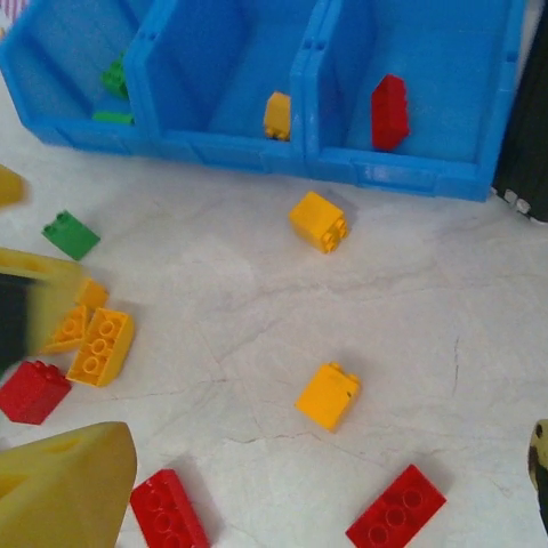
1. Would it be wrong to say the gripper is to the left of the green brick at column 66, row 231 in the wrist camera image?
yes
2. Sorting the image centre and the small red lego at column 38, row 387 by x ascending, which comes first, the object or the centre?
the object
